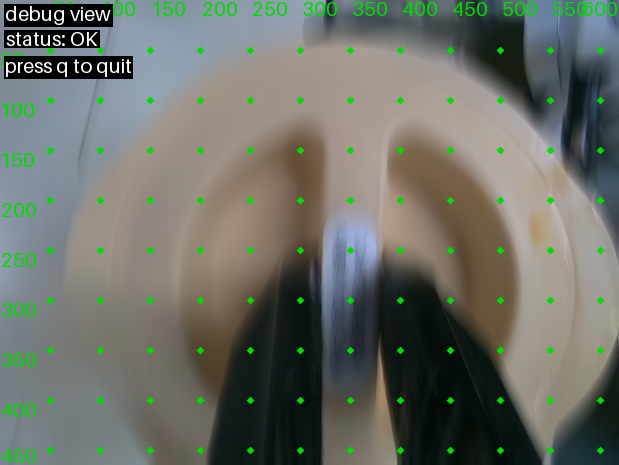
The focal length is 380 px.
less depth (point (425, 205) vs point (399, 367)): point (399, 367)
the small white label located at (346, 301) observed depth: 89 millimeters
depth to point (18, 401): 270 millimeters
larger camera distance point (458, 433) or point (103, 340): point (103, 340)
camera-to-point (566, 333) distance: 99 millimeters
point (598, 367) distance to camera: 96 millimeters
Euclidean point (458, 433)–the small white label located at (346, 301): 37 millimeters
